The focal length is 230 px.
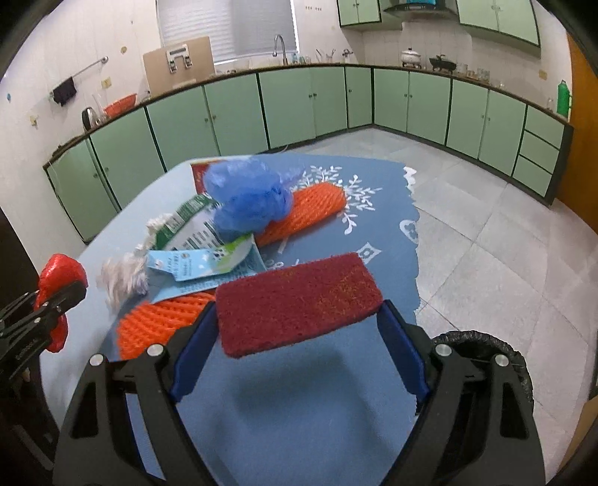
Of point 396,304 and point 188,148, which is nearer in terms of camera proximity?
point 396,304

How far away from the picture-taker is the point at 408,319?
177mm

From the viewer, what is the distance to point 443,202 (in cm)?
114.1

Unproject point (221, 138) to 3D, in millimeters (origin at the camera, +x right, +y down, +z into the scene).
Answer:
(-600, -811, 1537)

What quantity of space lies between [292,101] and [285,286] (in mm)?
1975

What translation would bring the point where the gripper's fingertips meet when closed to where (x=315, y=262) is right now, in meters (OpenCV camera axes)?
(0.007, -0.027, -0.006)

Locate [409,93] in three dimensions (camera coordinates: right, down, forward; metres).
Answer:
(1.081, -1.495, 1.705)

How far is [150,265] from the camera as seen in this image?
0.566ft

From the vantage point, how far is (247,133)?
162.9cm

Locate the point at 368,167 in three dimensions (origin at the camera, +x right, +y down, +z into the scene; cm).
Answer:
(12.7, -14.3, 39.5)

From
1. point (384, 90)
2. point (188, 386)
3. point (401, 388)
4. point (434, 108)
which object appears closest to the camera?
point (188, 386)

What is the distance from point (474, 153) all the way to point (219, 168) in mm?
2219

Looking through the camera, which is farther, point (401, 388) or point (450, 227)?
point (450, 227)

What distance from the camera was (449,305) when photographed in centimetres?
68.9

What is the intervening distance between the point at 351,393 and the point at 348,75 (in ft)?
8.071

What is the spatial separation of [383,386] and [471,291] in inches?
33.18

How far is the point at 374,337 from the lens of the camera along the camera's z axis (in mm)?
168

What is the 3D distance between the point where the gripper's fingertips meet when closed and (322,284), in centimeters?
2.4

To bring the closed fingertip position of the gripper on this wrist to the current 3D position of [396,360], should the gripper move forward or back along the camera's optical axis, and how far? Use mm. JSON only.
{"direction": "back", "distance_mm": 44}

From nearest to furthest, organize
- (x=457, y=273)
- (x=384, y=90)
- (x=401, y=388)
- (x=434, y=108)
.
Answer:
(x=401, y=388) → (x=457, y=273) → (x=434, y=108) → (x=384, y=90)

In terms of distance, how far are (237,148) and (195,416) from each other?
181.9 centimetres

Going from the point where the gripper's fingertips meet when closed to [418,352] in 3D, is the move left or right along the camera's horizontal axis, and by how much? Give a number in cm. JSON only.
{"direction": "right", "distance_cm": 4.3}

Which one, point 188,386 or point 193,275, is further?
point 193,275

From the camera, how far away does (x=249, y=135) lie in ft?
5.414

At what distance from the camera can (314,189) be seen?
0.307 metres

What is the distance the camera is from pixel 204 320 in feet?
0.309

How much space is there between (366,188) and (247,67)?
168.4 centimetres
